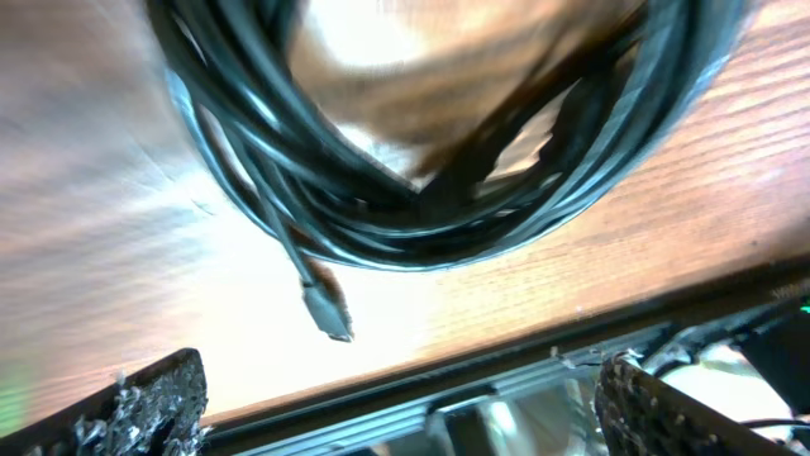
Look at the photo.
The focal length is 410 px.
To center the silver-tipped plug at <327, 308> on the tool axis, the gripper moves 32 mm to the left and 33 mm down.
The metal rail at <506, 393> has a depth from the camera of 266 mm.
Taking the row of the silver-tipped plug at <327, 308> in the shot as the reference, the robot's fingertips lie below it.
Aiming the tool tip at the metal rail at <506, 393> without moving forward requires 66 mm to the right and 141 mm down.
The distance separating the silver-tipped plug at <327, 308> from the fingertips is 83 mm.
